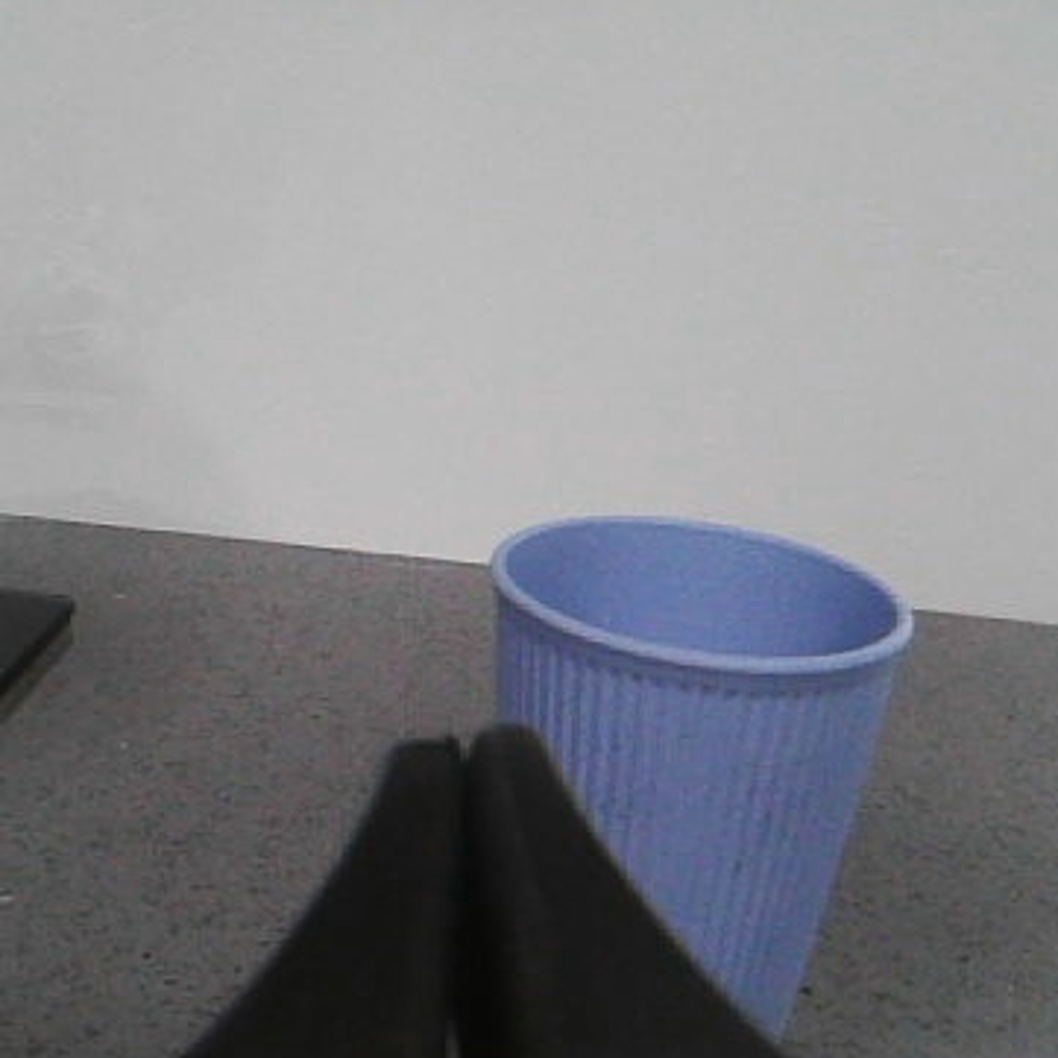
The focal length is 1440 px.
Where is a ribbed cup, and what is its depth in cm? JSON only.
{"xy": [701, 748], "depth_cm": 25.6}
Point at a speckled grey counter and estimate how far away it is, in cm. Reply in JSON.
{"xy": [209, 804], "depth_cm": 40.0}
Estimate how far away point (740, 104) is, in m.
0.55
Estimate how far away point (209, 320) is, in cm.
58.9
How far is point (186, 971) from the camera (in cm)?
32.6
